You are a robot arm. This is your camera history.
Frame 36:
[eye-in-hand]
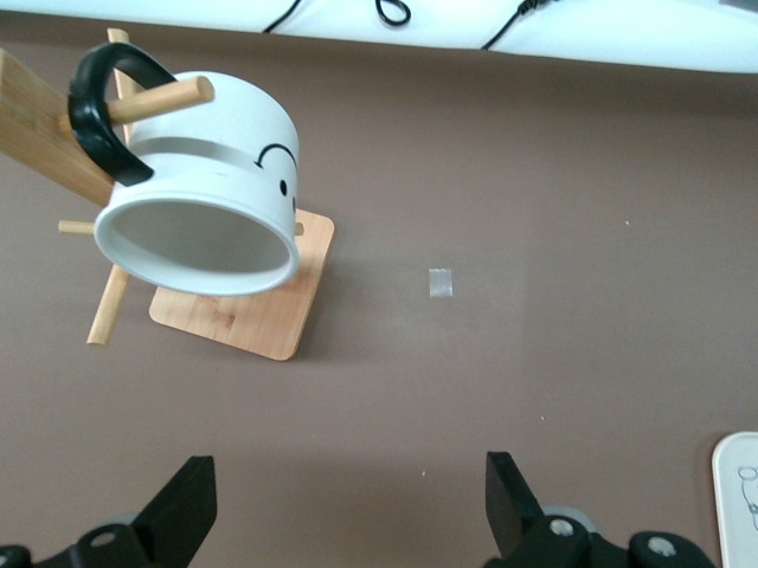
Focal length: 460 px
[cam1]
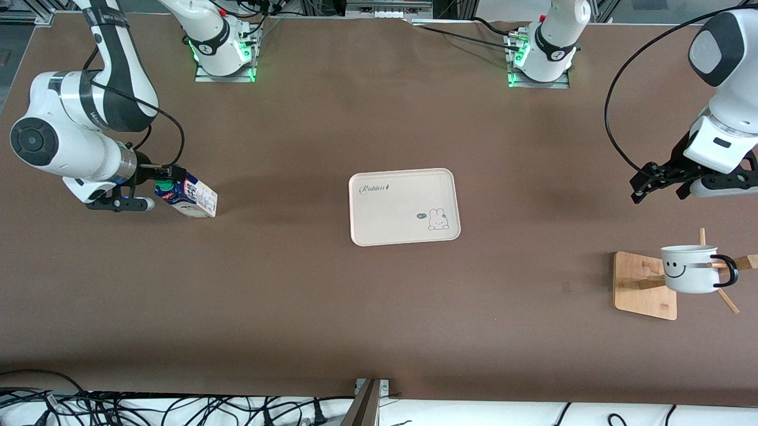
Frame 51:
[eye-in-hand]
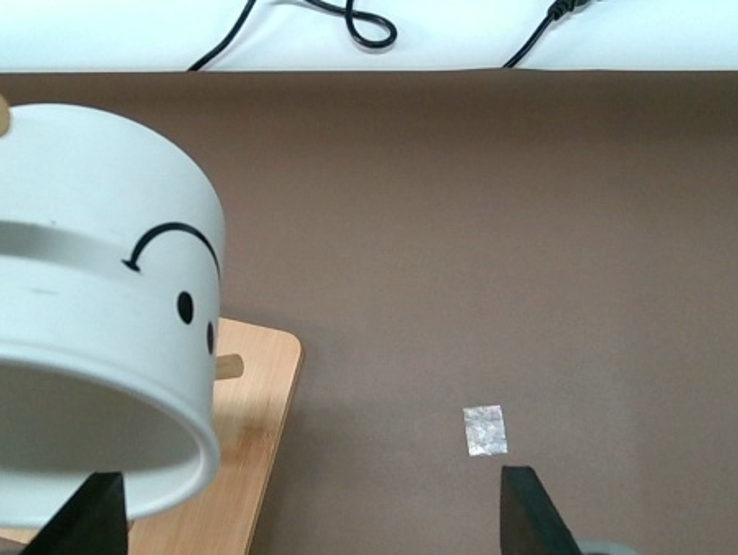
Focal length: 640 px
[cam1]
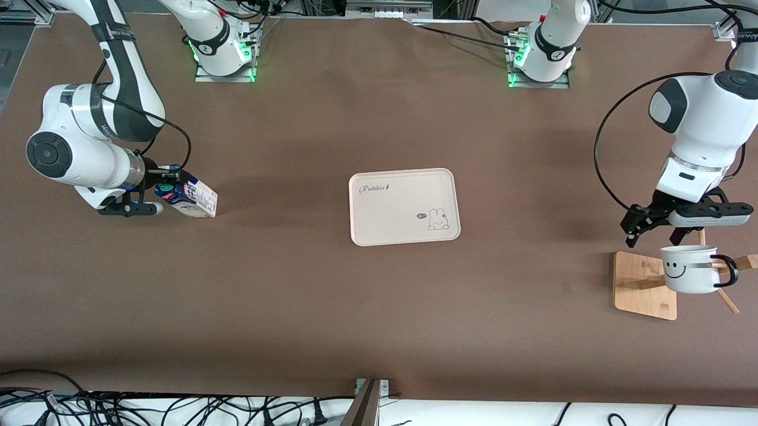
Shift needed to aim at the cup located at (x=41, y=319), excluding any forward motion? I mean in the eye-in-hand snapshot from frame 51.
left 0.053m / up 0.050m
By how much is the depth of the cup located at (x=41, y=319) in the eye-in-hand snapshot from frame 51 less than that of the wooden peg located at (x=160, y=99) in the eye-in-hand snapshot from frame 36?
0.043m
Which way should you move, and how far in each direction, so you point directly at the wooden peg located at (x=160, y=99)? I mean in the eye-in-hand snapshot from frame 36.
left 0.073m / up 0.132m
